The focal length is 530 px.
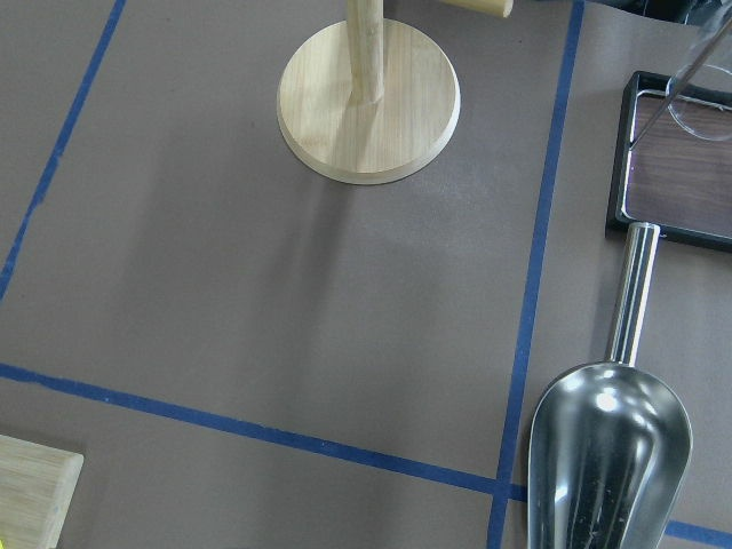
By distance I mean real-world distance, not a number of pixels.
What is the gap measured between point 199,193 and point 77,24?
20.8 centimetres

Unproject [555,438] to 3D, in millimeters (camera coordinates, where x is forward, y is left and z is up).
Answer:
(344, -122, -108)

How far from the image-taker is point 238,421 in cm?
37.7

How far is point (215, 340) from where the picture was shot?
0.393 m

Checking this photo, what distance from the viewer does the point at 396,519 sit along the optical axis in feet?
1.171

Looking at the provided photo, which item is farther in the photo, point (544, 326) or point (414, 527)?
point (544, 326)

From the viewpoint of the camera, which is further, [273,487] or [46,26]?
[46,26]

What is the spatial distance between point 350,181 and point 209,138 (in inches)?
4.88

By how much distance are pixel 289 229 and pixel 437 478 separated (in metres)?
0.213

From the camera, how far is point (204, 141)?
43.7 centimetres

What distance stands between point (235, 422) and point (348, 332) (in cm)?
10.3

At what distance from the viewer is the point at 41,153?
1.441ft

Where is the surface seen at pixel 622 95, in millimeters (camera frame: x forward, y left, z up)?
(433, -209, 145)

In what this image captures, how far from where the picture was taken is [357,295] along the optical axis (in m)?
0.398

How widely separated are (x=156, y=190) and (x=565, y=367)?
34.3 centimetres

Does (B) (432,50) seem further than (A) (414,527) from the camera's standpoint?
Yes

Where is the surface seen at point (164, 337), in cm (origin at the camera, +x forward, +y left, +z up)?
(39.5, 15.2, -4.9)

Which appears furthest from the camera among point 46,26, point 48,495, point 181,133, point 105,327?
point 46,26

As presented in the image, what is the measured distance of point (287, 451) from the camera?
37.1 centimetres

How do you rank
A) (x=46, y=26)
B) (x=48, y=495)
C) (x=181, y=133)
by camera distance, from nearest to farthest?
(x=48, y=495)
(x=181, y=133)
(x=46, y=26)

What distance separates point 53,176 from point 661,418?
1.590 ft

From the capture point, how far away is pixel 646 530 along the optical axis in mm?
325

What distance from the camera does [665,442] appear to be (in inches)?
12.98
